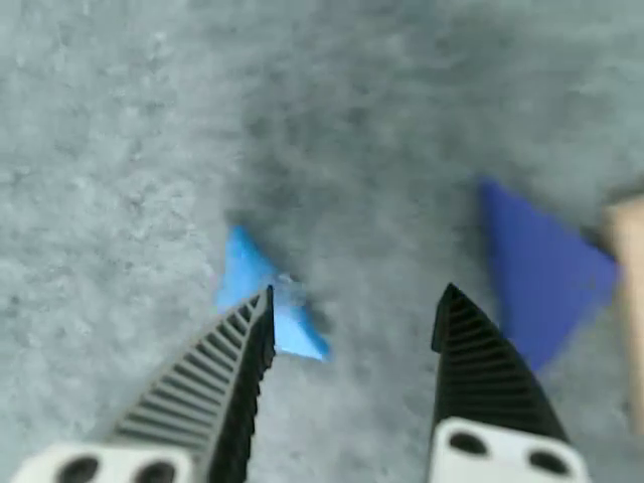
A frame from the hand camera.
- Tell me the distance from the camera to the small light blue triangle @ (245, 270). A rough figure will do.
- About 0.13 meters from the camera.
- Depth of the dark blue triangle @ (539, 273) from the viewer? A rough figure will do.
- Around 0.13 meters.
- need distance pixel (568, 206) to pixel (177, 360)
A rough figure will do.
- About 0.11 meters.
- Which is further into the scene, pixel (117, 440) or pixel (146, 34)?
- I'd go with pixel (146, 34).
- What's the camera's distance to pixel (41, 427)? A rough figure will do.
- The camera is 0.14 meters from pixel (41, 427).
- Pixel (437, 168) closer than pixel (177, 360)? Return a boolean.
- false
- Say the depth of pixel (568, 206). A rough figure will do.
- Its depth is about 0.13 meters.
